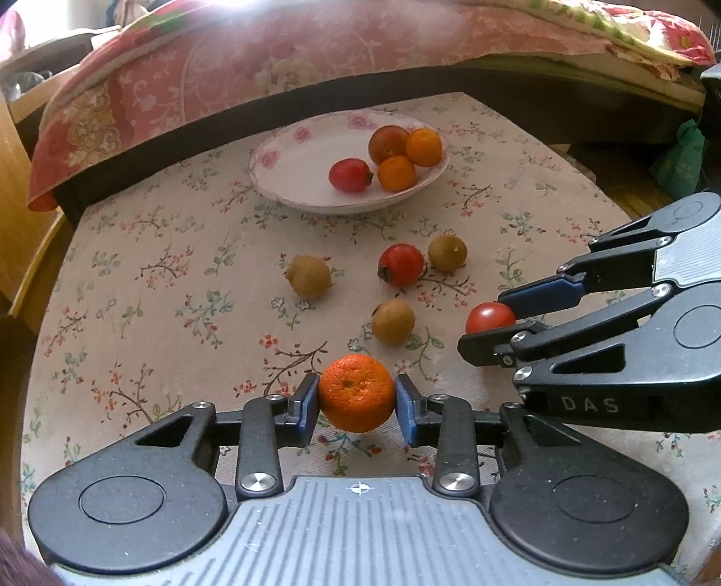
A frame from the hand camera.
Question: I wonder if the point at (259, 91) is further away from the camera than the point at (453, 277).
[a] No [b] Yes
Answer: b

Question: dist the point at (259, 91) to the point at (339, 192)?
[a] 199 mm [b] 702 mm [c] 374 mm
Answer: a

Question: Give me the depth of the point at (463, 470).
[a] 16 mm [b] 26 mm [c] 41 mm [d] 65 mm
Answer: d

